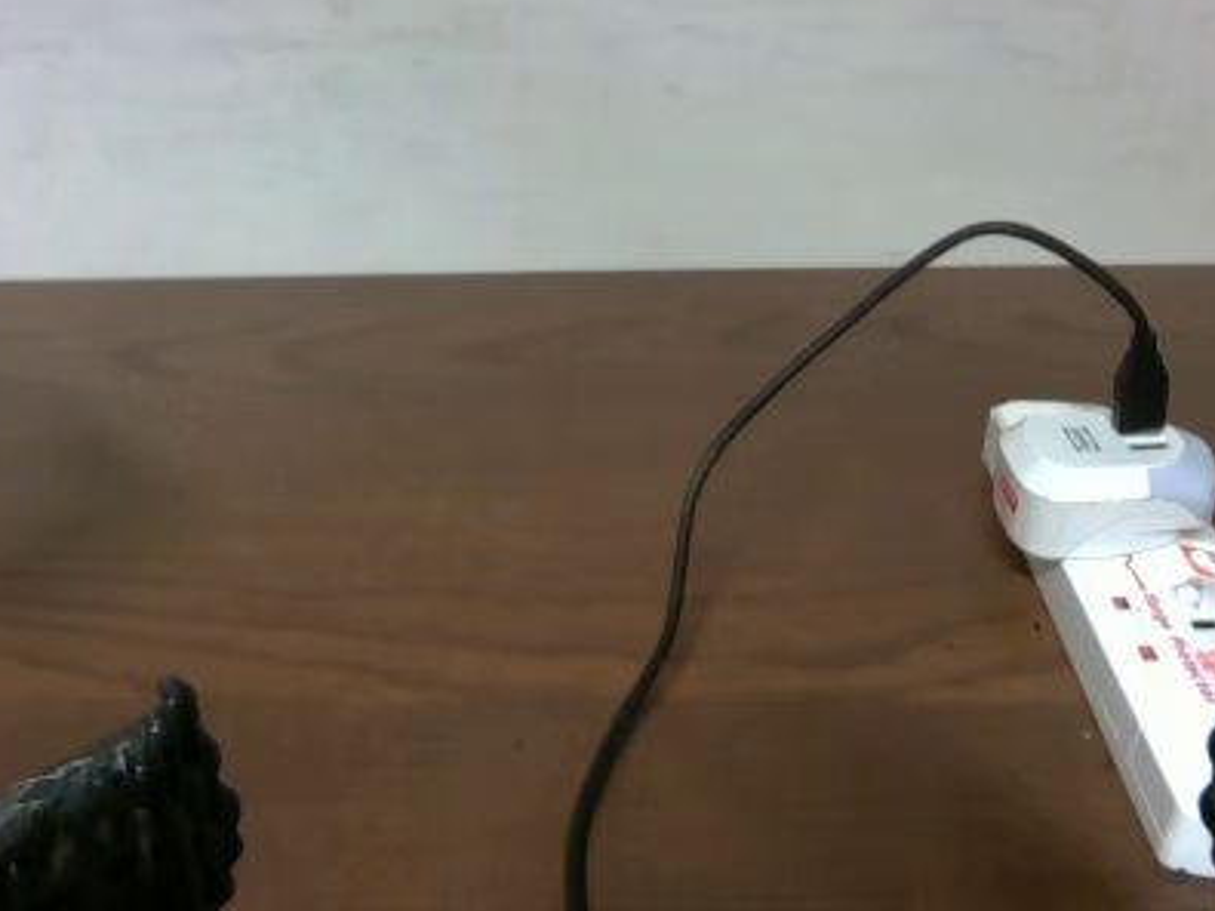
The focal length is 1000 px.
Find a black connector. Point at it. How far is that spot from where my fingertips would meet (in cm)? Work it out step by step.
Where the fingertips would meet: at (696, 793), depth ~ 9.5 cm
Black connector: at (1142, 389), depth ~ 33.4 cm
Ahead = object depth - fingertip depth = 33.4 - 9.5 = 23.9 cm
Right of the fingertips ~ 14.9 cm
Down from the fingertips ~ -4.7 cm
Total distance = sqrt(ahead**2 + right**2 + down**2) = sqrt(23.9**2 + 14.9**2 + (-4.7)**2) = 28.6 cm
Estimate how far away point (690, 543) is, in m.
0.39
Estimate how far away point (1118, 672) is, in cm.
28.8
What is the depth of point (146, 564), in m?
0.39
